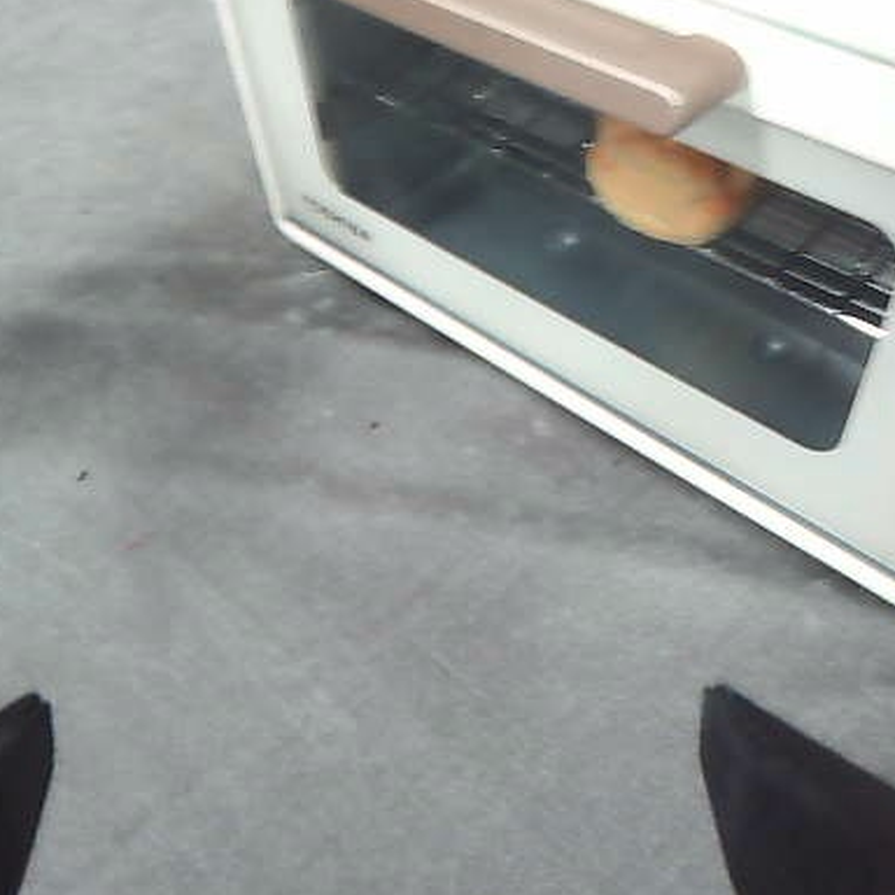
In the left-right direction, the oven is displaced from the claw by 0.116 m to the right.
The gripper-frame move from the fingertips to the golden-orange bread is 0.092 m to the right, 0.034 m up and 0.231 m forward.
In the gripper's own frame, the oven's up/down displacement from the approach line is 0.038 m up.
